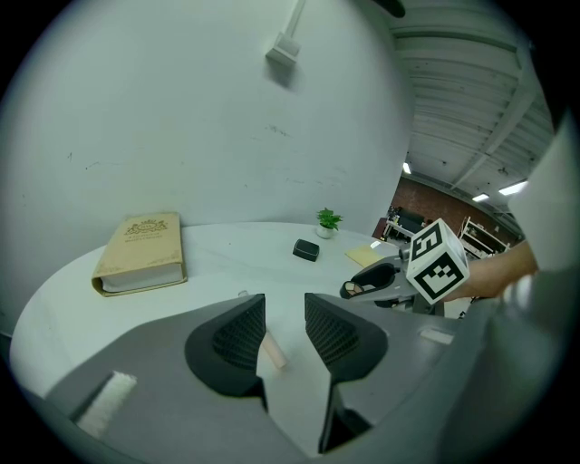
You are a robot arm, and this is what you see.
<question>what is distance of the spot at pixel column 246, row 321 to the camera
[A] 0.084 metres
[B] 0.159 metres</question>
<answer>[A]</answer>
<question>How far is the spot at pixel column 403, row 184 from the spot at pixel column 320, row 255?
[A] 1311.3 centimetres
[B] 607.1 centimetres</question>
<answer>[B]</answer>
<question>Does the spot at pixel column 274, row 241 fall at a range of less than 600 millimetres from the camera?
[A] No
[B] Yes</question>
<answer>[B]</answer>
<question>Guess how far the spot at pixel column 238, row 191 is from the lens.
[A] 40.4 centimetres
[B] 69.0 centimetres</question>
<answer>[A]</answer>
